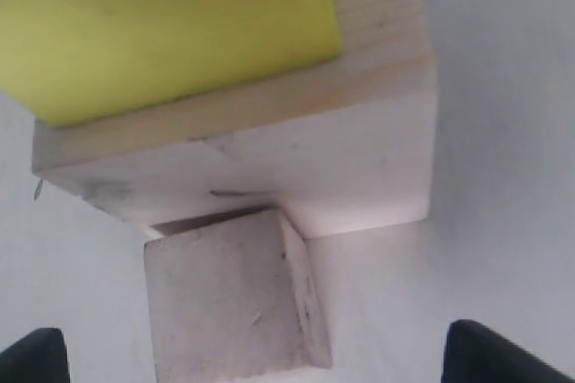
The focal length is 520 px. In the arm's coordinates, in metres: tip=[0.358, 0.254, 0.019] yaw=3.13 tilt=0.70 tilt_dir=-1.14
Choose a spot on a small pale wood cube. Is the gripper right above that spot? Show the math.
Small pale wood cube: at (236, 316)
Spot straight below the gripper: (263, 363)
Gap right in the picture ≈ -0.007 m
Gap up in the picture ≈ 0.011 m
Picture right, in the arm's axes = (cos(yaw), sin(yaw)) = (cos(3.13), sin(3.13)) = (-1.000, 0.012)
Picture up, in the arm's axes = (-sin(yaw), cos(yaw)) = (-0.012, -1.000)
Move = gap right * picture right + gap up * picture up = -0.007 * (-1.000, 0.012) + 0.011 * (-0.012, -1.000) = (0.007, -0.011) m
Target = tip + move = (0.358, 0.254) + (0.007, -0.011) = (0.365, 0.243) m
Distance to move = sqrt(0.007^2 + (-0.011)^2) = 0.013 m
Lined up (within 0.02 m)? 0.013 < 0.02, so yes
